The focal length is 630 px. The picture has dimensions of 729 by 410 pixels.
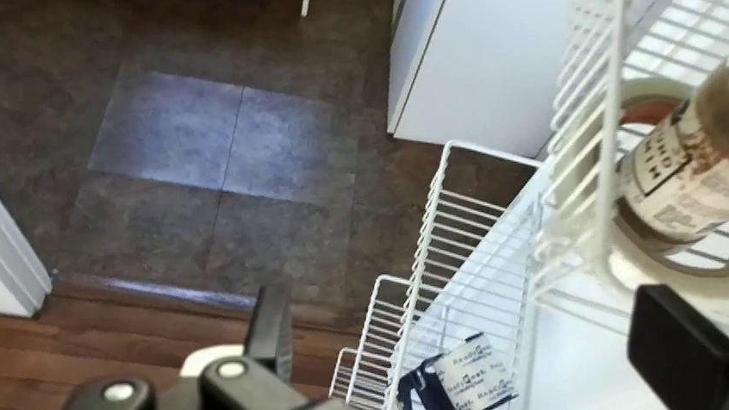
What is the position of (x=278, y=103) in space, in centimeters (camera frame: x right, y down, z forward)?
(-20.6, -24.1, 151.4)

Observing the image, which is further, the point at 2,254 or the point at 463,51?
the point at 463,51

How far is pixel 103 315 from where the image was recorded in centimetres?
122.0

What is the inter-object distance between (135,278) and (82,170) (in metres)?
0.276

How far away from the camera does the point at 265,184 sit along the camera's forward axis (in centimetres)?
141.1

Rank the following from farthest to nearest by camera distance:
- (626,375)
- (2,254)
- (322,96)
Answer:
(322,96), (2,254), (626,375)

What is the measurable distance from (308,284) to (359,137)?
393 millimetres

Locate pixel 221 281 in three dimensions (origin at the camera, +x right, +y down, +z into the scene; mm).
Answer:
(-296, 158, 1294)

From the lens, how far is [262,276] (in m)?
1.314

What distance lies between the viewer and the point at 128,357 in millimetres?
1194

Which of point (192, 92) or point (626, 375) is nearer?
point (626, 375)

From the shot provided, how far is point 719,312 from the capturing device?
273 millimetres

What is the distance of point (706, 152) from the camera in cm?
20.6

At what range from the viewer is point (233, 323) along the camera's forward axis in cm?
126.0

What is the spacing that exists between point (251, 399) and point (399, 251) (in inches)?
51.17

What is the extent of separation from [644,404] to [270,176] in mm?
1122

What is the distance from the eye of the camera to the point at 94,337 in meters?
1.198

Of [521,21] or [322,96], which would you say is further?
[322,96]

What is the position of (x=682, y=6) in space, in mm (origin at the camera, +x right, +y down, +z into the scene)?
(209, -130, 429)

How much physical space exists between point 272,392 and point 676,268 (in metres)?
0.186

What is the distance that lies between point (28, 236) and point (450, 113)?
0.927 metres

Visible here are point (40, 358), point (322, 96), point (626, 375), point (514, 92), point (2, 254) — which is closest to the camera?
point (626, 375)

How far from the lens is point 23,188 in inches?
51.30
